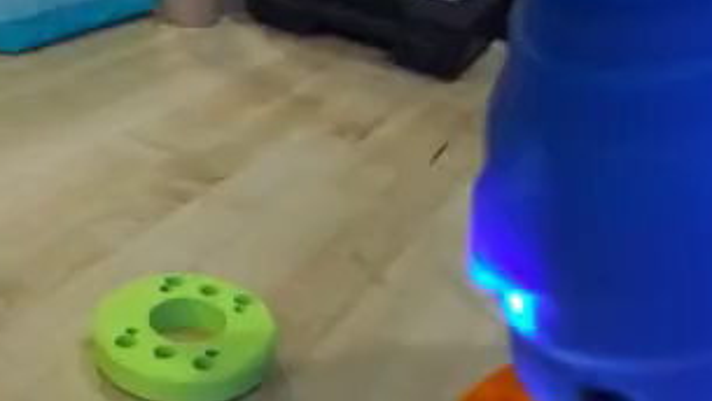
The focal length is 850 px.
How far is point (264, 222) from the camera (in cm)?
55.0
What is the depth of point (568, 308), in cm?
11.5
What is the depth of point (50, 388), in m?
0.391
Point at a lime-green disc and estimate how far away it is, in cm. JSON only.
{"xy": [183, 327], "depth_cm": 43.6}
